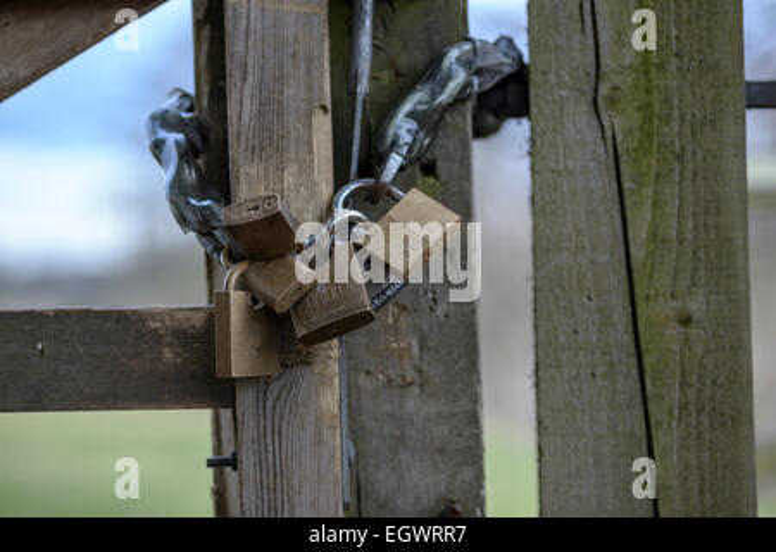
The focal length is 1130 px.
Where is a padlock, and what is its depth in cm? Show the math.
Pixel: (331, 307)
Opposite edges: (302, 344), (364, 218)
Span in the image = √((364 - 302)² + (344 - 218)²) = 140 px
Actual span ≈ 8.7 cm
Distance = focal length × actual span / span in the image = 1130 × 8.7 / 140 = 70.2 cm
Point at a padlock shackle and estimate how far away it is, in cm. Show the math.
Pixel: (361, 187)
Opposite edges: (335, 197), (400, 190)
Span in the image = √((400 - 335)² + (197 - 190)²) = 65 px
Actual span ≈ 4.4 cm
Distance = focal length × actual span / span in the image = 1130 × 4.4 / 65 = 76.5 cm
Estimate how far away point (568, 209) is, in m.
0.928
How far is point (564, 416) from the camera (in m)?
0.933
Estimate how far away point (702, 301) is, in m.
0.927
